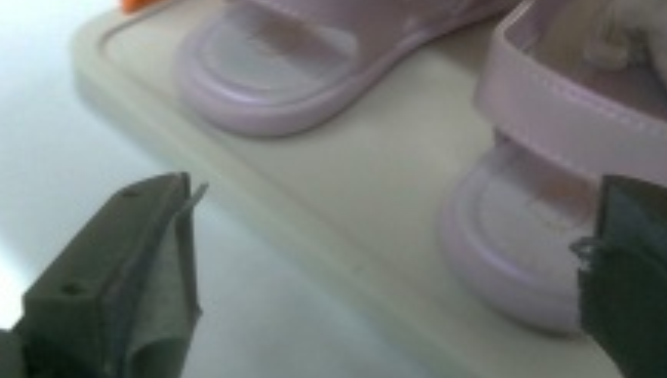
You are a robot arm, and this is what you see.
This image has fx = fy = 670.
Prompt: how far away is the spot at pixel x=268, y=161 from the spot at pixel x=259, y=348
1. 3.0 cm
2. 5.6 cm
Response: 2

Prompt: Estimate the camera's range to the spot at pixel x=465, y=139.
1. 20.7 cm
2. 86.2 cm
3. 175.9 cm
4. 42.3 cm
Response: 1

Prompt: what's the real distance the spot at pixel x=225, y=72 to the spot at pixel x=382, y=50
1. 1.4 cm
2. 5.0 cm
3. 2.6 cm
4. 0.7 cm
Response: 2

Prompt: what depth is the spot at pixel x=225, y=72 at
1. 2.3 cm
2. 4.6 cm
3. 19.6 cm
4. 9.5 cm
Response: 3

